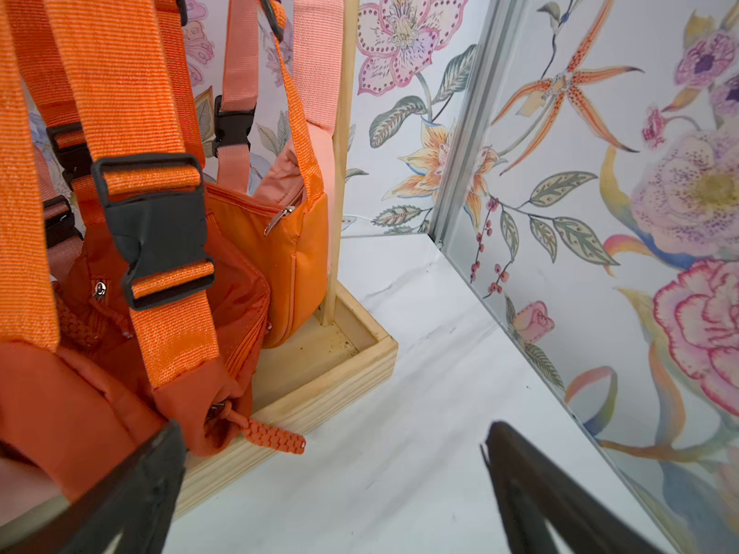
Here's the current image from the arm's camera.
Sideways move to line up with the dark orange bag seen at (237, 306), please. Left by 3.8 in
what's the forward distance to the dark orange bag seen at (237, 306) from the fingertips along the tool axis 7.4 in
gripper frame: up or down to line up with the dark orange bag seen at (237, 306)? Down
